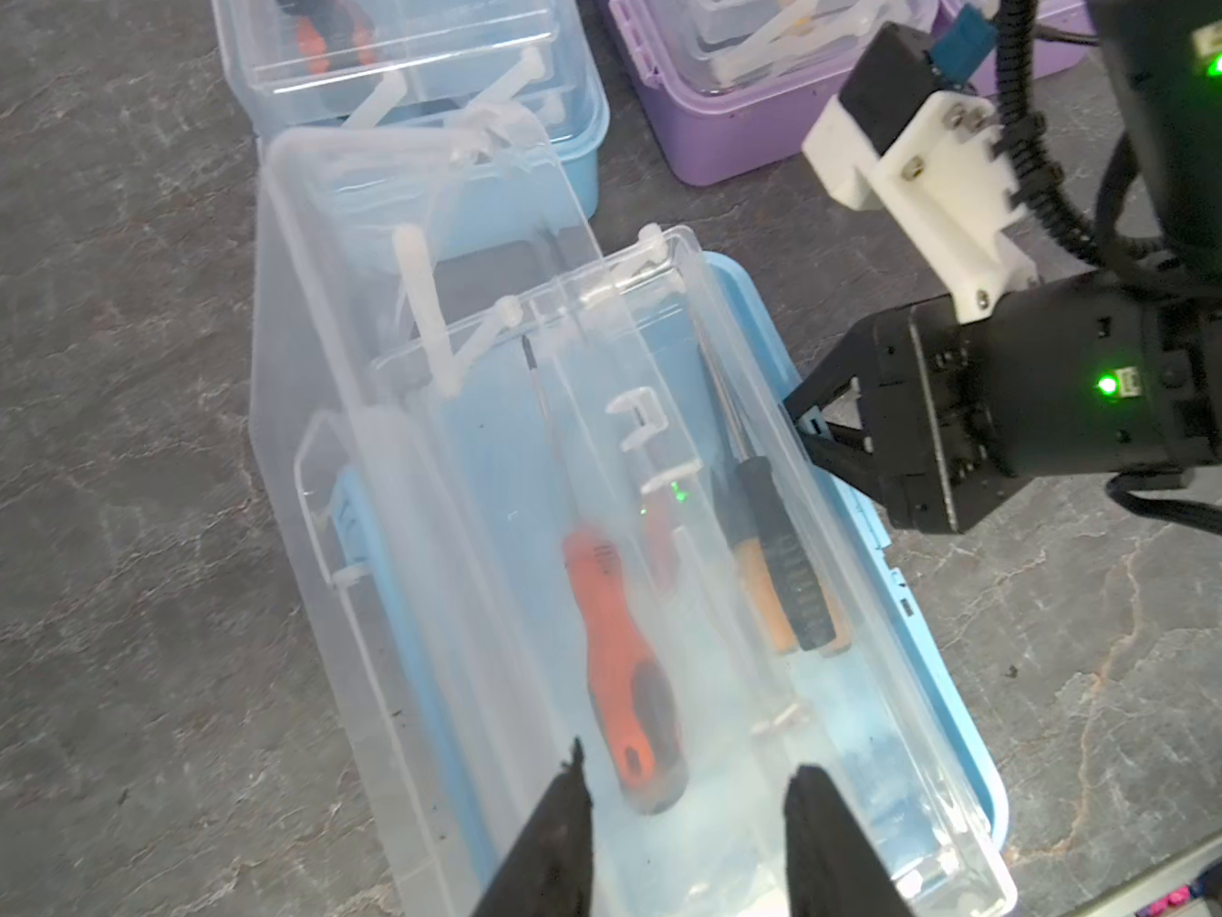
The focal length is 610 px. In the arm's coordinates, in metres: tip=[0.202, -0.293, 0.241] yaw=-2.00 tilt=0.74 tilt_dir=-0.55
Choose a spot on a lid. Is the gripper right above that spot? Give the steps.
Lid: pixel (331, 0)
Where the gripper would land: (626, 690)
Error right in the image: about -0.154 m
Error up in the image: about 0.315 m
Image right, in the arm's axes = (cos(yaw), sin(yaw)) = (cos(-2.00), sin(-2.00)) = (-0.416, -0.909)
Image up, in the arm's axes = (-sin(yaw), cos(yaw)) = (0.909, -0.416)
Move = error right * image right + error up * image up = -0.154 * (-0.416, -0.909) + 0.315 * (0.909, -0.416) = (0.350, 0.009) m
New position = tip + move = (0.202, -0.293) + (0.350, 0.009) = (0.552, -0.284) m
Distance to move = sqrt(0.350^2 + 0.009^2) = 0.350 m
Lined up (within 0.02 m)? 0.350 >= 0.02, so no
